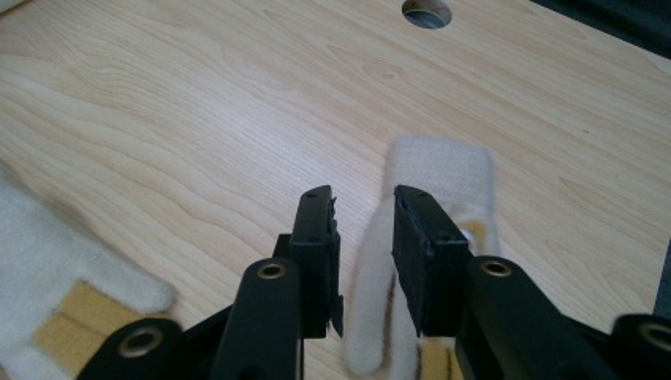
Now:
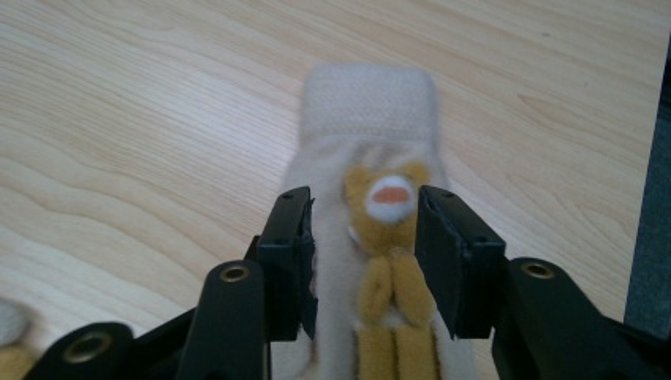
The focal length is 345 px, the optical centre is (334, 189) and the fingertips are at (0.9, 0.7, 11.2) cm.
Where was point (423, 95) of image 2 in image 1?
[484, 170]
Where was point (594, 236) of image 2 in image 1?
[617, 303]
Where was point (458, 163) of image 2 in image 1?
[506, 226]
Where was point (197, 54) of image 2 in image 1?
[307, 112]
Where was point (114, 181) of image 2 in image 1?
[240, 201]
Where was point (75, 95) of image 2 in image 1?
[215, 132]
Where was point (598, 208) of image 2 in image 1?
[621, 280]
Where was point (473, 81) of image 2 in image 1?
[524, 162]
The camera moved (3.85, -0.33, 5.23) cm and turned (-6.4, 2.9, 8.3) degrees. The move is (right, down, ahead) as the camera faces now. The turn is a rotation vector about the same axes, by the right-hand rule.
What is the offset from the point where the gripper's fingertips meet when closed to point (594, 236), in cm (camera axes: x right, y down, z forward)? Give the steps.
Match in image 1: (617, 303)
Lens distortion: small
Corrected for the turn = (617, 303) rotated by (6.4, -2.9, -8.3) degrees = (593, 220)
Disparity in y = 220 - 236 = -16 px
Pixels from centre = 220 - 189 = 31 px
Depth = (focal length * move down - pixels from centre * move ahead) / disparity = (345 * (-0.33) - 31 * 5.23) / (-16) = (-113.85 - 162.13) / (-16) = -275.98 / (-16) = 17.2 cm
Right of the camera = (x - centre x) * depth / focal length = (594 - 334) * 17.2 / 345 = 13.0 cm
Down from the camera = (y - centre y) * depth / focal length = (236 - 189) * 17.2 / 345 = 2.3 cm
From the fingertips = (right, down, depth) - fingertips = (13.0, 2.3, 17.2) - (0.9, 0.7, 11.2) = (12.1, 1.6, 6.0) cm
Is that point where the fingertips would close? no
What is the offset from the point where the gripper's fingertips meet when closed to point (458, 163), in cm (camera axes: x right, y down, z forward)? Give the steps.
Match in image 1: (506, 226)
Lens distortion: small
Corrected for the turn = (506, 226) rotated by (6.4, -2.9, -8.3) degrees = (485, 164)
Disparity in x = 485 - 458 = 27 px
Pixels from centre = 485 - 334 = 151 px
Depth = (focal length * move right - pixels from centre * move ahead) / disparity = (345 * 3.85 - 151 * 5.23) / 27 = (1328.25 - 789.73) / 27 = 538.52 / 27 = 19.9 cm
Right of the camera = (x - centre x) * depth / focal length = (458 - 334) * 19.9 / 345 = 7.2 cm
Down from the camera = (y - centre y) * depth / focal length = (163 - 189) * 19.9 / 345 = -1.5 cm
From the fingertips = (right, down, depth) - fingertips = (7.2, -1.5, 19.9) - (0.9, 0.7, 11.2) = (6.3, -2.2, 8.7) cm
Is that point where the fingertips would close? no
